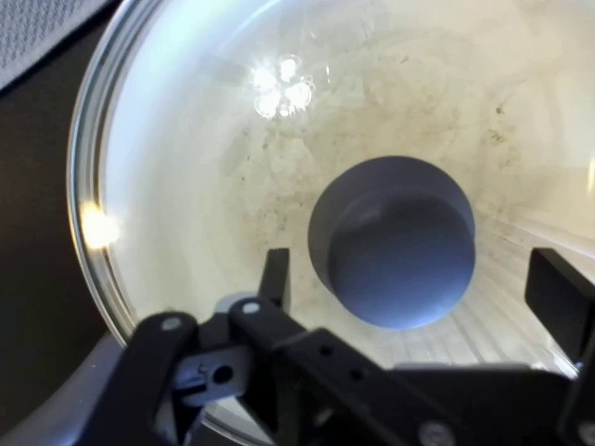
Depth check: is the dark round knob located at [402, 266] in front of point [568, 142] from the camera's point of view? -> Yes
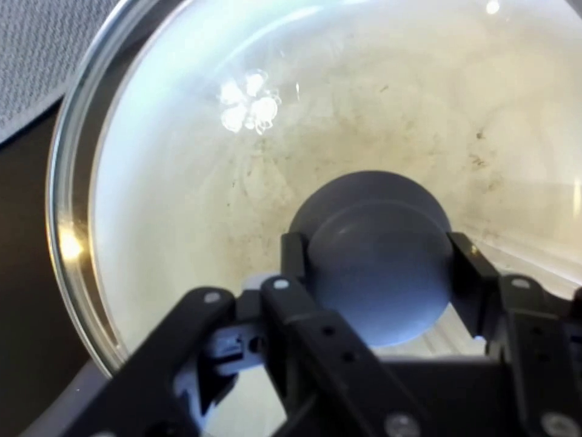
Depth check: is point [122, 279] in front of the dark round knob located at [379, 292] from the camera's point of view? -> No
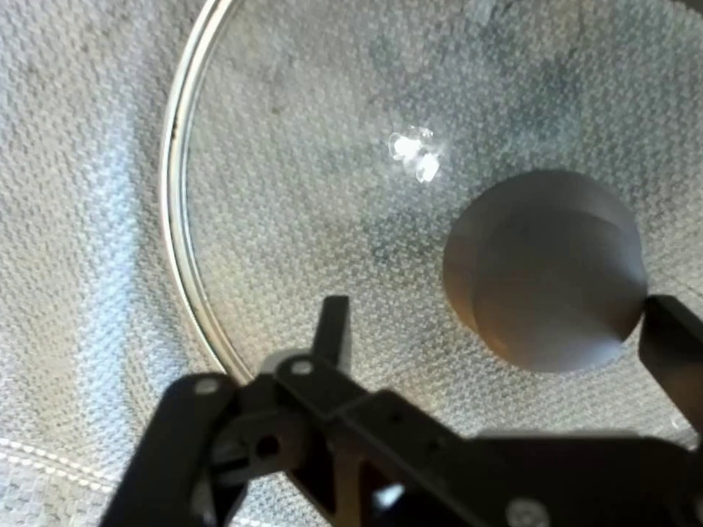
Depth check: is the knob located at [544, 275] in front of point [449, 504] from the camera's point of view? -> No
